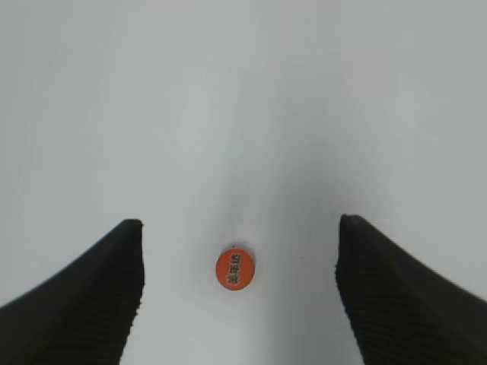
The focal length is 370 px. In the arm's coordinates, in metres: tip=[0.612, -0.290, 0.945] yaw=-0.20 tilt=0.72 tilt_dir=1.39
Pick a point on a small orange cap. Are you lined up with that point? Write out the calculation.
Small orange cap: at (236, 266)
Where the gripper would land if it went straight down: (242, 265)
Offset right in the picture ≈ -0.005 m
Offset up in the picture ≈ -0.001 m
Picture right, in the arm's axes = (cos(yaw), sin(yaw)) = (cos(-0.20), sin(-0.20)) = (0.980, -0.199)
Picture up, in the arm's axes = (-sin(yaw), cos(yaw)) = (0.199, 0.980)
Move = offset right × picture right + offset up × picture up = -0.005 × (0.980, -0.199) + (-0.001) × (0.199, 0.980) = (-0.005, 0.000) m
Target = tip + move = (0.612, -0.290) + (-0.005, 0.000) = (0.607, -0.290) m
Length of the move = √((-0.005)² + 0.000²) = 0.005 m
Lined up (within 0.02 m)? 0.005 < 0.02, so yes
